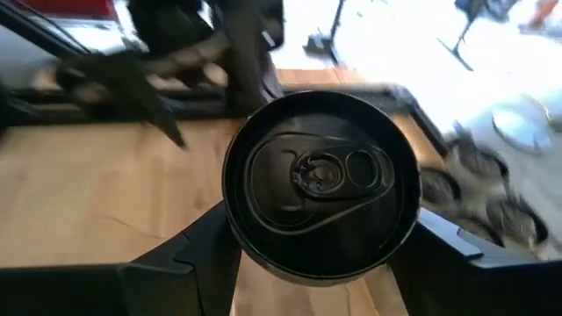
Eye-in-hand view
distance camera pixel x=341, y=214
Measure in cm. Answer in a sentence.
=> In this image, the depth of pixel x=341, y=214 is roughly 8 cm.
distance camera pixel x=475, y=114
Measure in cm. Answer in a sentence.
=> In this image, the depth of pixel x=475, y=114 is roughly 222 cm.
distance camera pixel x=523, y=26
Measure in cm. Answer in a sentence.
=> In this image, the depth of pixel x=523, y=26 is roughly 352 cm.
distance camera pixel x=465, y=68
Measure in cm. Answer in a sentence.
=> In this image, the depth of pixel x=465, y=68 is roughly 272 cm.
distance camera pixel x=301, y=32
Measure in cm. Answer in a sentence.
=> In this image, the depth of pixel x=301, y=32 is roughly 261 cm.
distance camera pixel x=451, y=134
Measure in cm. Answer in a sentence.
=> In this image, the depth of pixel x=451, y=134 is roughly 56 cm.
